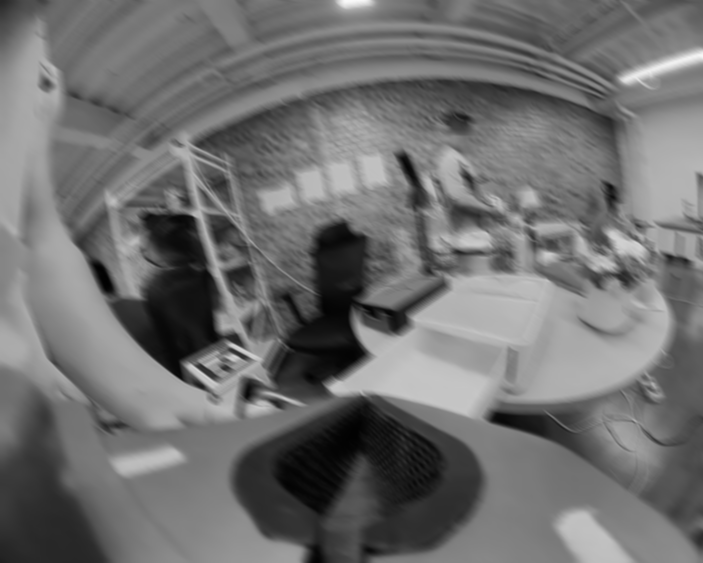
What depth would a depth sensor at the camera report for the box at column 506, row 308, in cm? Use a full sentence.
The box at column 506, row 308 has a depth from the camera of 28 centimeters.

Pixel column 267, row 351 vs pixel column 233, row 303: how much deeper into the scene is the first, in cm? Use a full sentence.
Seen from the camera, pixel column 267, row 351 lies further off than pixel column 233, row 303 by about 44 centimeters.

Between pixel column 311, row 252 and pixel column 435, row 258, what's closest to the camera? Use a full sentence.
Weighing pixel column 311, row 252 against pixel column 435, row 258 for camera distance, the nearer is pixel column 435, row 258.

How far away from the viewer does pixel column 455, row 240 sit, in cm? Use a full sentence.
Seen from the camera, pixel column 455, row 240 lies at a depth of 71 centimeters.

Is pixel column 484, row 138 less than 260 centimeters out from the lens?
Yes.

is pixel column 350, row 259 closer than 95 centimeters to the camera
No.

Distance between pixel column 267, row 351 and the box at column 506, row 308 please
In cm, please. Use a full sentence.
The segment joining pixel column 267, row 351 and the box at column 506, row 308 has a length of 186 centimeters.

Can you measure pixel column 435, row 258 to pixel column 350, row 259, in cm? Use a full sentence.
The direct distance between pixel column 435, row 258 and pixel column 350, row 259 works out to 82 centimeters.

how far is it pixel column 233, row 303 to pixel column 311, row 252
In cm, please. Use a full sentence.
Going straight from pixel column 233, row 303 to pixel column 311, row 252 covers 79 centimeters.

